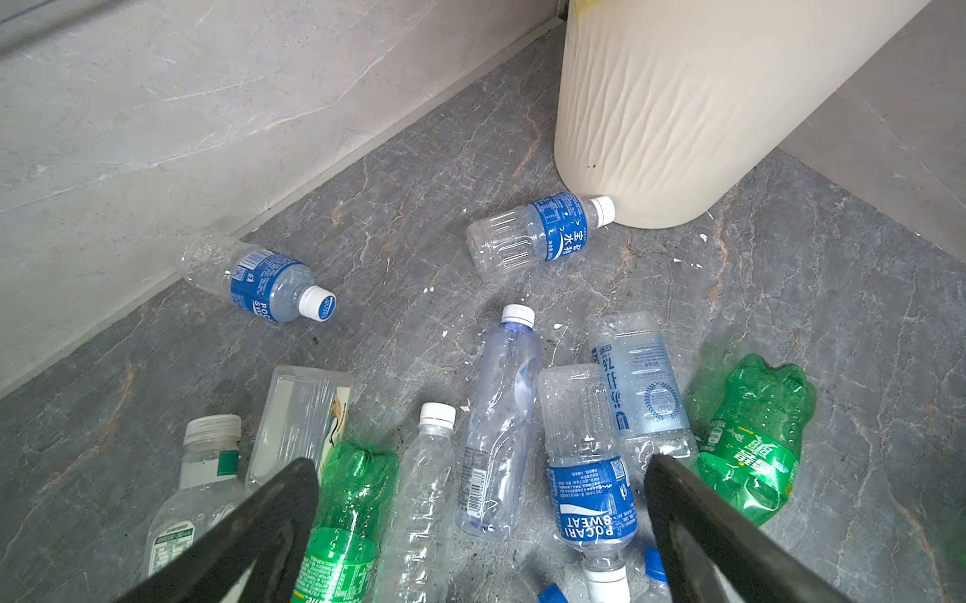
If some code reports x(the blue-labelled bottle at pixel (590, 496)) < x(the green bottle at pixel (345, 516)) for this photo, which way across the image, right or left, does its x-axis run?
left
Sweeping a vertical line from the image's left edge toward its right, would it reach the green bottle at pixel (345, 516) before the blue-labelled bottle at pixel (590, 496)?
yes
